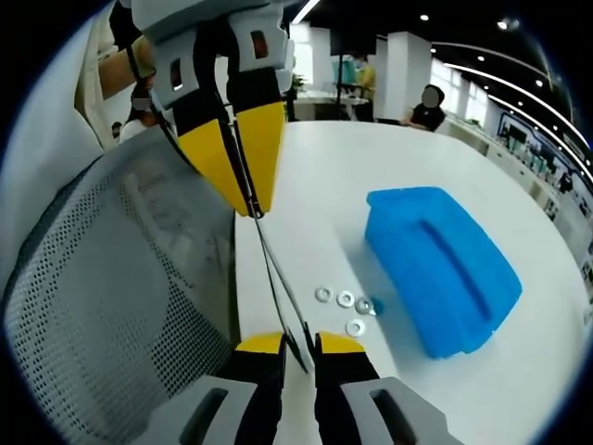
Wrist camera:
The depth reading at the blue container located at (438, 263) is 181 mm.
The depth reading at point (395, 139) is 516 mm.
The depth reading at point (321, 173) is 325 mm.
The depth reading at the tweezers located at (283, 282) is 175 mm.
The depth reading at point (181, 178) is 188 mm.
